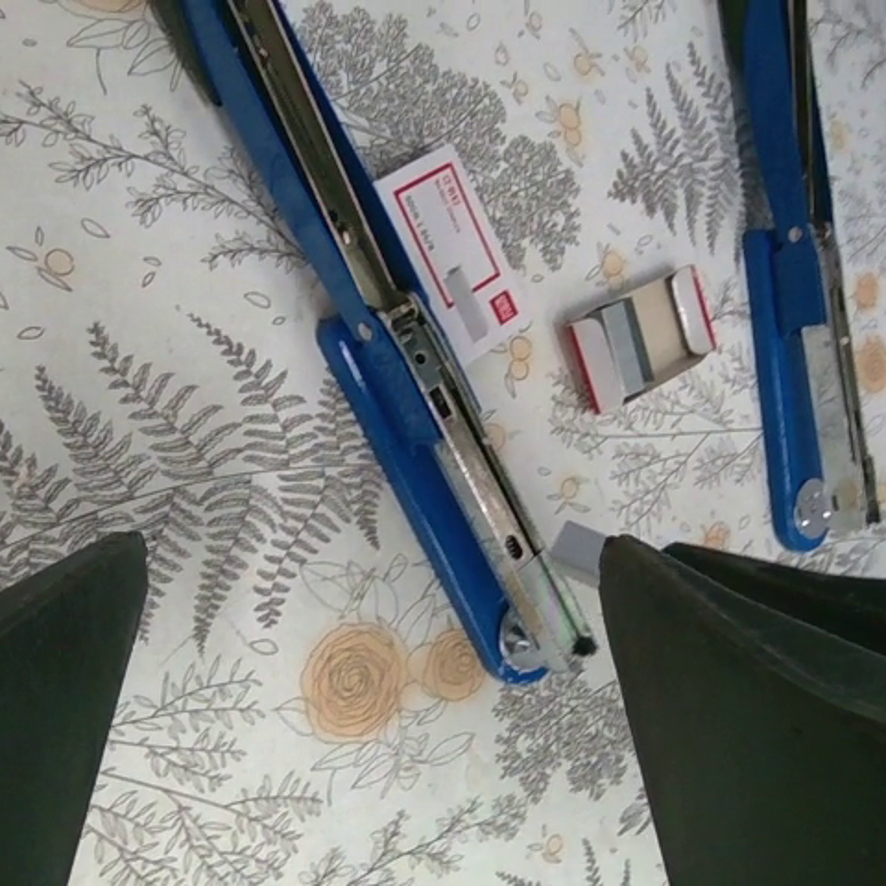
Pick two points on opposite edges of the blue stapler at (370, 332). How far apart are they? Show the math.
Real size ≈ 3.5 cm
Endpoints: (325, 354), (425, 306)
Apparent size = √((425 - 325)² + (354 - 306)²) = 111 px
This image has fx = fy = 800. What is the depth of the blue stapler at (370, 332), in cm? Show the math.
Depth = focal length · real size / apparent size = 800 · 3.5 / 111 = 25.2 cm
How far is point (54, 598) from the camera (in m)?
0.109
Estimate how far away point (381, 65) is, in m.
0.269
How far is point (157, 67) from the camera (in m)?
0.232
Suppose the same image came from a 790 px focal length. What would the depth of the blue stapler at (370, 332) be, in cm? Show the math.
Depth = focal length · real size / apparent size = 790 · 3.5 / 111 = 24.9 cm
